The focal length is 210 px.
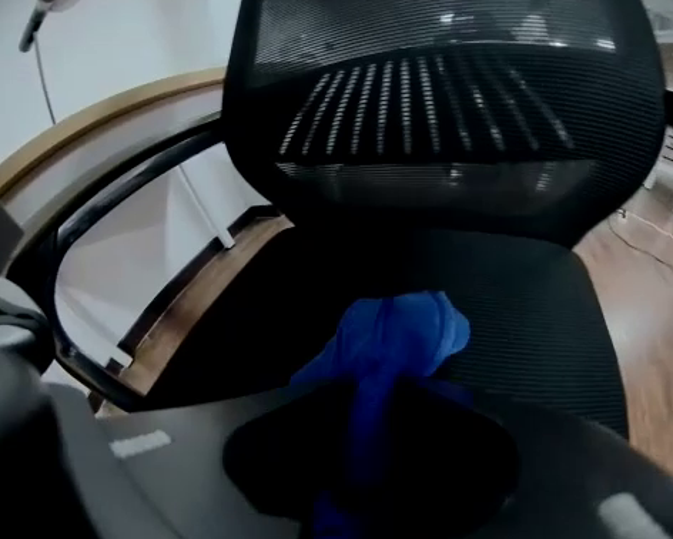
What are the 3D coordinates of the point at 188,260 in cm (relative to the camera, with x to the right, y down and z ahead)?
(-91.3, -5.4, 124.5)

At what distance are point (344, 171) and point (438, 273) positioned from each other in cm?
16.8

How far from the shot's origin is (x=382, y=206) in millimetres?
278

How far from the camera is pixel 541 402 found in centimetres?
10.4

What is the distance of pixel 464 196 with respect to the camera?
211mm

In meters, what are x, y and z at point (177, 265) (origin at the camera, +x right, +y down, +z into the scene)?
(-0.954, -0.019, 1.187)

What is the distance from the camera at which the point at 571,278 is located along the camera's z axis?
15.2 cm

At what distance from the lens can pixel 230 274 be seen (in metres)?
1.19

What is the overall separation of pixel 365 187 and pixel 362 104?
0.10 metres

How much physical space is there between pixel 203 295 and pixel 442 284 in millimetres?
1238

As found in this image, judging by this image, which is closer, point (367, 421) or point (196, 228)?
point (367, 421)

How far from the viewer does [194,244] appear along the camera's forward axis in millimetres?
1267

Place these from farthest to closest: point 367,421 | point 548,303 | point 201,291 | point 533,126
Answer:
point 201,291 > point 548,303 > point 533,126 > point 367,421

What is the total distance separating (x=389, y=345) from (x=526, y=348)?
0.462 ft

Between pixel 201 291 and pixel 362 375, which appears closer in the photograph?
pixel 362 375

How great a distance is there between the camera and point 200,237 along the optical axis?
1.29 metres

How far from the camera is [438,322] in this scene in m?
0.12
